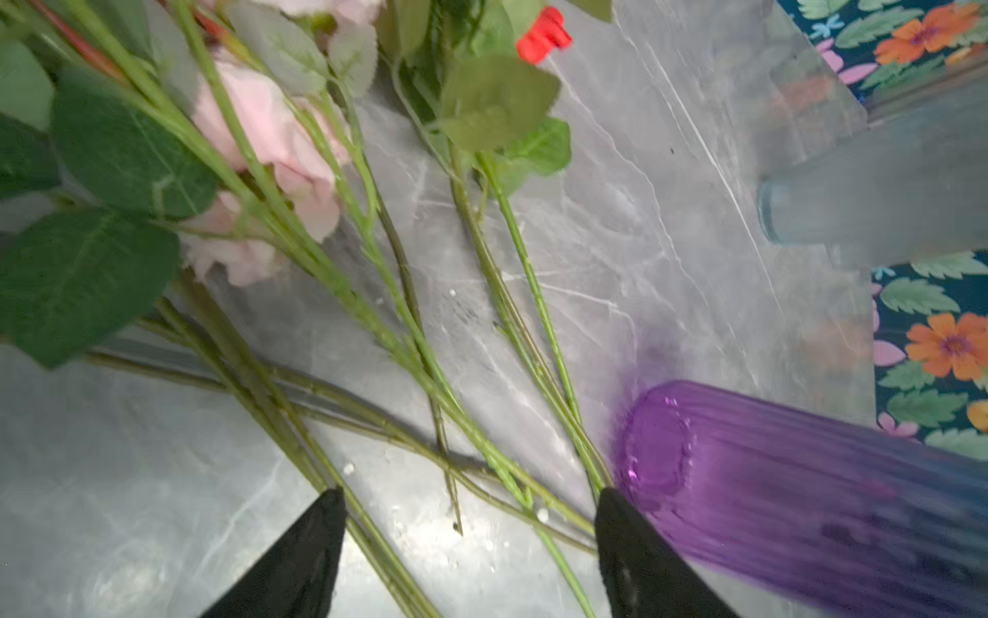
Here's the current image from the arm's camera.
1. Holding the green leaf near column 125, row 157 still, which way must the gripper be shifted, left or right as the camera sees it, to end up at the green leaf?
Left.
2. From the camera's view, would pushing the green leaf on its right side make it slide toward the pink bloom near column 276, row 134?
No.
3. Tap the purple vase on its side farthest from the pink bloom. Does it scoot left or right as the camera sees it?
Left.
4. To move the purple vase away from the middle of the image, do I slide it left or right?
Right.
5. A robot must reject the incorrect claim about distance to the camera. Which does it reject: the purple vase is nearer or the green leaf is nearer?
The purple vase is nearer.
